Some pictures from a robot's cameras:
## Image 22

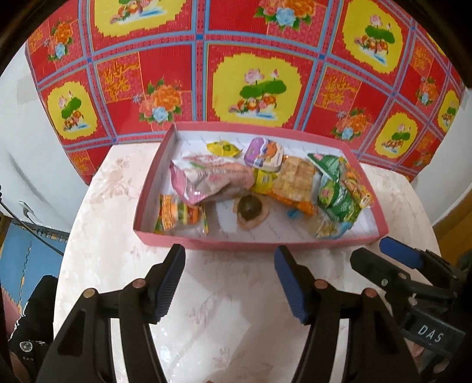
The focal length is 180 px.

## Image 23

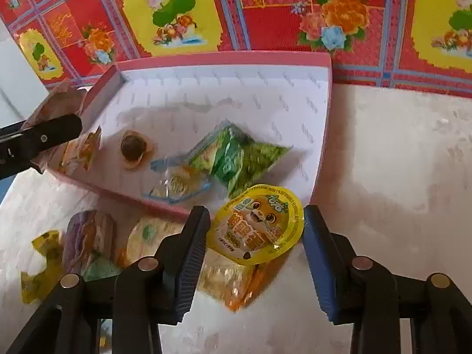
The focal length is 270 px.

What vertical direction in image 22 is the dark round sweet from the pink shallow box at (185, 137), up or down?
down

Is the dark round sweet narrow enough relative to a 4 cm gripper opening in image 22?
yes

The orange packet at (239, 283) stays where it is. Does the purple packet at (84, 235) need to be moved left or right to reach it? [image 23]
right

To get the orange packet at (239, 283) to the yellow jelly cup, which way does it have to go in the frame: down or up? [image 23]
up

